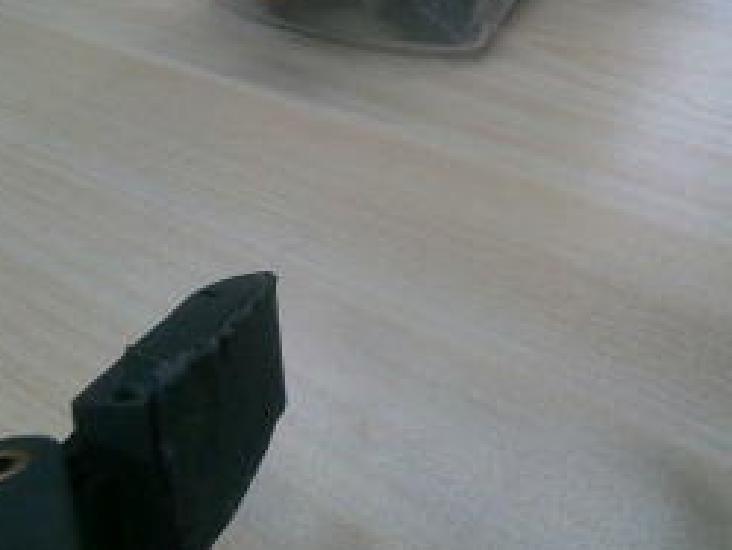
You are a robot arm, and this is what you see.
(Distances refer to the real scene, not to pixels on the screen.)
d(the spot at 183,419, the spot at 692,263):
12.1 centimeters.
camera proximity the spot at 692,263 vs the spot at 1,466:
The spot at 1,466.
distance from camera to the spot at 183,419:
7.1 centimeters.
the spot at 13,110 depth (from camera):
22.6 centimeters.
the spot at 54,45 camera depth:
25.0 centimeters.
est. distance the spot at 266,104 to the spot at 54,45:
9.8 centimeters.
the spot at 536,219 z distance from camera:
15.8 centimeters.
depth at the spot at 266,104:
20.7 centimeters.
